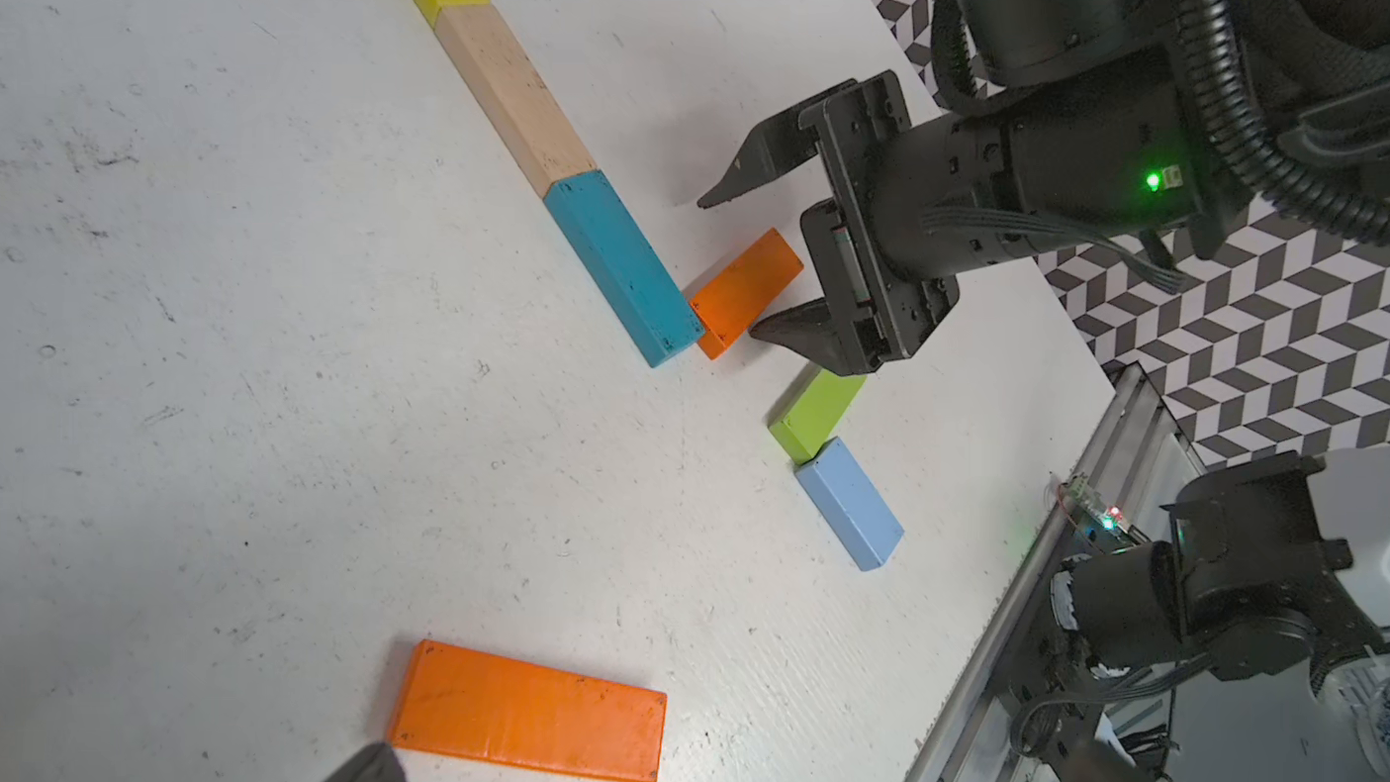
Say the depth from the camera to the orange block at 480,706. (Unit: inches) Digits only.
8.2
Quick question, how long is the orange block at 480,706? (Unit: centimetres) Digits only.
9.0
